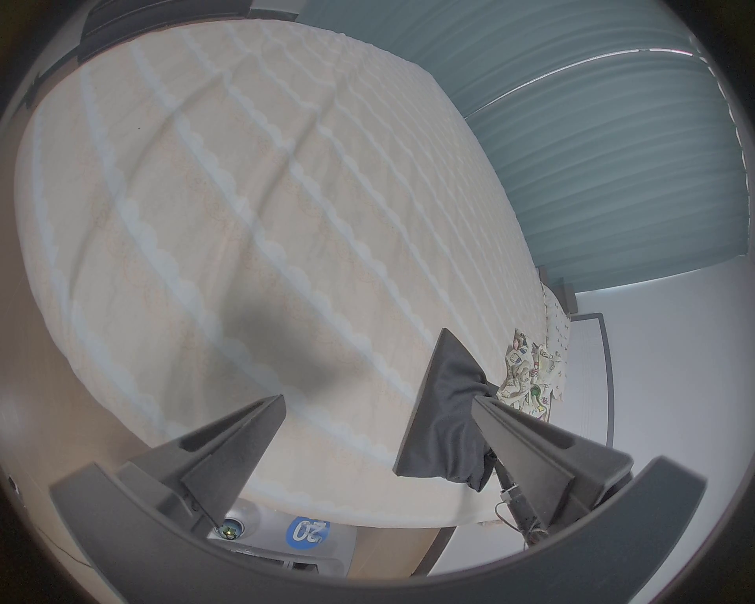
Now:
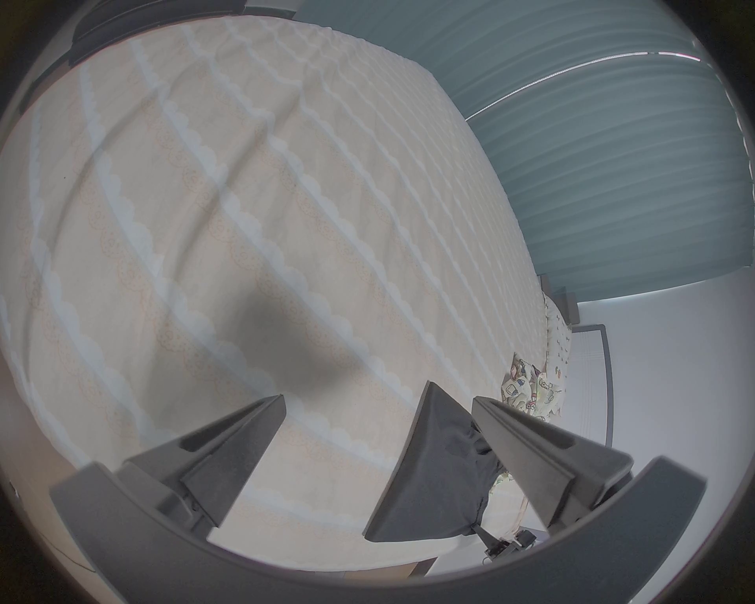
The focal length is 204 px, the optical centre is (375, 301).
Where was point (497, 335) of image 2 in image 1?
[499, 308]
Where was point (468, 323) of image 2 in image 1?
[473, 290]
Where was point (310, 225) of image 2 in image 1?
[353, 192]
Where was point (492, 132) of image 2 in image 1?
[489, 130]
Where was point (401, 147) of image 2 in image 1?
[412, 141]
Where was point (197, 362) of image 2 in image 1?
[273, 279]
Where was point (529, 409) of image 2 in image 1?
[532, 378]
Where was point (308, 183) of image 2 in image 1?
[349, 162]
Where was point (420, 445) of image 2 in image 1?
[442, 381]
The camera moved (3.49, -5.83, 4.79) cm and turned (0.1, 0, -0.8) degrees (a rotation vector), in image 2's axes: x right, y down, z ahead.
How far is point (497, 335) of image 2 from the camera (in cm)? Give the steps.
Match in image 1: (499, 308)
Lens distortion: too large to triangulate
Estimated depth ≈ 43.7 cm
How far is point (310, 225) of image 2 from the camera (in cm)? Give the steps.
Match in image 1: (353, 192)
Lens distortion: too large to triangulate
Estimated depth ≈ 17.3 cm
